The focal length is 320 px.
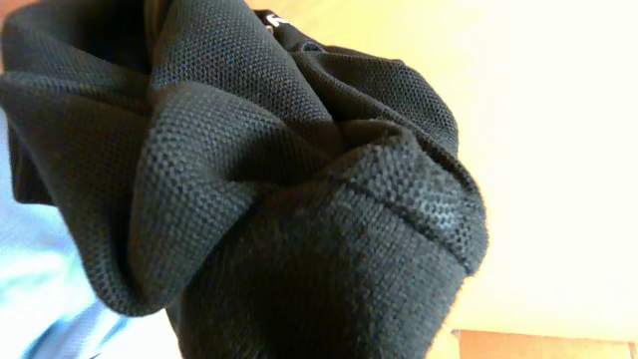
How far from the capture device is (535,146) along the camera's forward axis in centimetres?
28.9

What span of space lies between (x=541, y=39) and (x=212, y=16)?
0.727ft

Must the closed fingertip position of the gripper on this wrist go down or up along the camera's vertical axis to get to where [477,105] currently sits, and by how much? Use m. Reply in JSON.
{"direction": "up", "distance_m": 0.095}

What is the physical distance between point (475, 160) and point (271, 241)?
310 mm

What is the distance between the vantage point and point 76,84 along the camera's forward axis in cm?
6.8

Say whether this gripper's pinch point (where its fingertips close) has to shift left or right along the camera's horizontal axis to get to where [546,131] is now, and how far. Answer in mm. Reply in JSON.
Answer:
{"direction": "right", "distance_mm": 192}

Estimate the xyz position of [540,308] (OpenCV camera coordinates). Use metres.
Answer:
(0.524, 0.305, 0.762)

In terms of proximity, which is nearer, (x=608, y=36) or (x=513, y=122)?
(x=608, y=36)

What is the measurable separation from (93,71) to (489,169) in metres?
0.344

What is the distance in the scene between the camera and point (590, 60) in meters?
0.212

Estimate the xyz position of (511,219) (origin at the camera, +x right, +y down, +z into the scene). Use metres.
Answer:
(0.248, 0.051, 0.416)

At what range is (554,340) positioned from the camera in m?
1.008

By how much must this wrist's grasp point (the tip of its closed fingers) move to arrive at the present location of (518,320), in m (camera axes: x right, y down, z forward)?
(0.565, 0.364, 0.815)

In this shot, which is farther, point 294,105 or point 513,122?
point 513,122

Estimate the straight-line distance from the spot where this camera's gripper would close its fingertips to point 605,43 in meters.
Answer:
0.241

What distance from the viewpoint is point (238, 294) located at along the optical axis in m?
0.063

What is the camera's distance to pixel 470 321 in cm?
107.2

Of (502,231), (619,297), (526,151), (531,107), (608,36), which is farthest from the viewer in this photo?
(619,297)

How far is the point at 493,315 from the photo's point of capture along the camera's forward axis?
0.926 metres

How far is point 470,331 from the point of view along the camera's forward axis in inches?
45.12

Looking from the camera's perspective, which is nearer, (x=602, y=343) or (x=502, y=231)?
(x=502, y=231)

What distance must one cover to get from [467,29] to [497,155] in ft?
0.464

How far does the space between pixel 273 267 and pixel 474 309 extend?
1014 millimetres

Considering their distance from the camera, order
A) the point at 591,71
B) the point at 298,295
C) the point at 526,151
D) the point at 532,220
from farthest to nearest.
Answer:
the point at 532,220
the point at 526,151
the point at 591,71
the point at 298,295

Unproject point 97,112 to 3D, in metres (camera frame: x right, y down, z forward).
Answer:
(-0.046, -0.014, 0.066)

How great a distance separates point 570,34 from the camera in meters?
0.201
